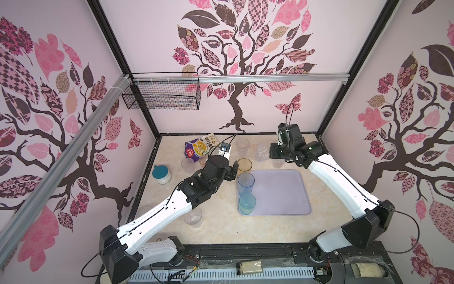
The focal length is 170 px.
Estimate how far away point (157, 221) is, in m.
0.435
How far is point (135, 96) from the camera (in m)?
0.997
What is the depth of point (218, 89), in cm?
101.6
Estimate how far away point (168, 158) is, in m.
1.097
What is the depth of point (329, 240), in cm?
59.2
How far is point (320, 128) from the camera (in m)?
1.231
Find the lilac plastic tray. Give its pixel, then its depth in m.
(281, 193), 0.925 m
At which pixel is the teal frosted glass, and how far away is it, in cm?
(247, 201), 88.8 cm
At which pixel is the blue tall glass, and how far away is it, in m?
(246, 180), 0.901 m
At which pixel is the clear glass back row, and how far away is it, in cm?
(242, 144), 113.7 cm
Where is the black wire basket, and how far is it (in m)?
(182, 94), 0.812 m
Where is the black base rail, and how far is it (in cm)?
(193, 255), 76.1 cm
